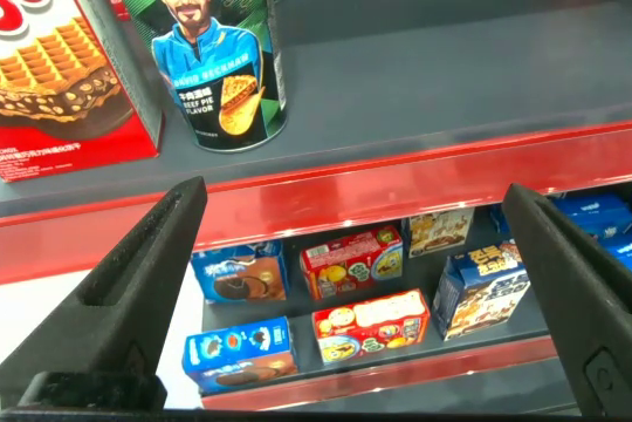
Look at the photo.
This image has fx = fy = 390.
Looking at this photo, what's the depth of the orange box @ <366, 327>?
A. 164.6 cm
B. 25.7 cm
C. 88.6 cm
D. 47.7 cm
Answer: D
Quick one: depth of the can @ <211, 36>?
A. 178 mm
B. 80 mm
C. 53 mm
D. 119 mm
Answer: A
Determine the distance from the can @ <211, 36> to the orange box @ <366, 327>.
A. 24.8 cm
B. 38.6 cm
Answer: B
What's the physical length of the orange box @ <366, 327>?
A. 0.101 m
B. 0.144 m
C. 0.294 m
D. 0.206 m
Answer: B
